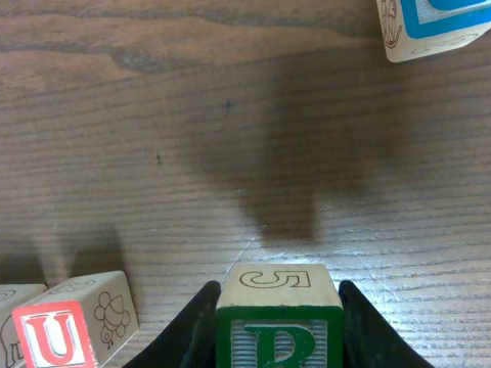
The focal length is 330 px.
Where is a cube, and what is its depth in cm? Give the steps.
Location: (278, 306)
Edges: (217, 316), (343, 316)
Size in pixels = 343 − 217 = 126 px
Actual size ≈ 2.8 cm
Distance = focal length × actual size / size in pixels = 330 × 2.8 / 126 = 7.3 cm
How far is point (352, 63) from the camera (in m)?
0.13
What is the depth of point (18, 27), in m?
0.14
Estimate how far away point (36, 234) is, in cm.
15.6
